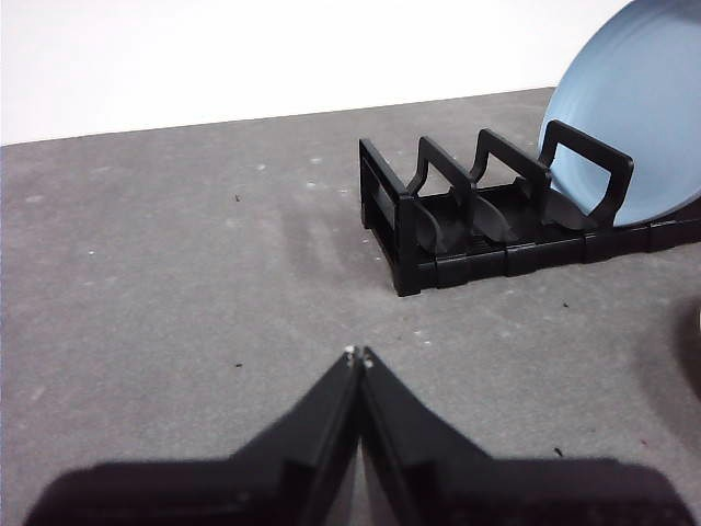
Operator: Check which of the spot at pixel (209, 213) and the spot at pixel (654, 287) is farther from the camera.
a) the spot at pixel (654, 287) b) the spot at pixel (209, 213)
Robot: b
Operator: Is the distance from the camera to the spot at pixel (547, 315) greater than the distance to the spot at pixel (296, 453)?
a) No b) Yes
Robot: b
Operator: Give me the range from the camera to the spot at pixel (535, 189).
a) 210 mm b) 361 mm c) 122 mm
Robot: b
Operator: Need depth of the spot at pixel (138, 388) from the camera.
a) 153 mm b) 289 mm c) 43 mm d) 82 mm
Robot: b
